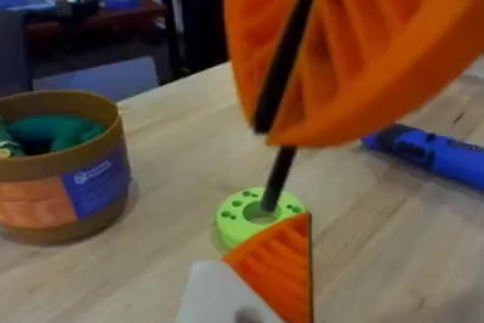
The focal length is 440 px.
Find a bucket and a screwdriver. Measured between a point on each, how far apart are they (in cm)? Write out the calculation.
Bucket: pixel (53, 194), depth ≈ 37.1 cm
Screwdriver: pixel (479, 166), depth ≈ 49.1 cm
Difference in the image plane ≈ 40.6 cm
Depth difference = 49.1 − 37.1 = 12.0 cm
Straight-line distance = √(difference in the image plane² + depth difference²) = √(40.6² + 12.0²) = 42.3 cm
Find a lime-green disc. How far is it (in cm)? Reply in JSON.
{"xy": [243, 220], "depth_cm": 41.9}
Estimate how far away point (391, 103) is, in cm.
8.8
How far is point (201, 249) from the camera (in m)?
0.415
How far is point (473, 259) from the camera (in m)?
0.422
